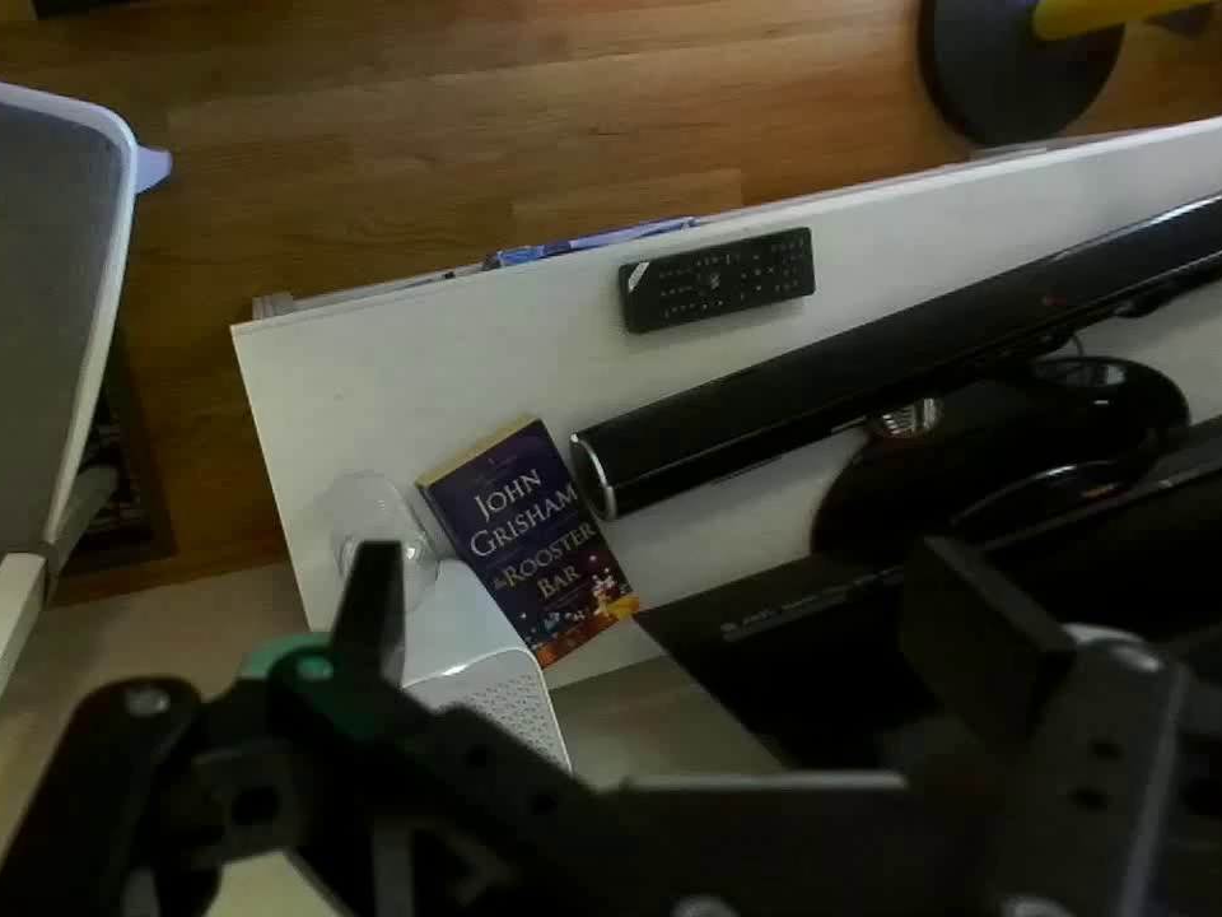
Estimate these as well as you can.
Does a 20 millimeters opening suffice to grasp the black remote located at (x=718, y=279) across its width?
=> nope
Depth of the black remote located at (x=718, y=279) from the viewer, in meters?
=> Approximately 0.732 meters.
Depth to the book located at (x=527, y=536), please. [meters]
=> The book located at (x=527, y=536) sits about 0.742 meters away.
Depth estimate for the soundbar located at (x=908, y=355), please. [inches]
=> It's about 29.1 inches away.
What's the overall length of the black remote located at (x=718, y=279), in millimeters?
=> Approximately 162 millimeters.
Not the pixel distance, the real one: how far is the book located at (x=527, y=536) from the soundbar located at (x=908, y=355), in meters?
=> It comes to 0.333 meters.
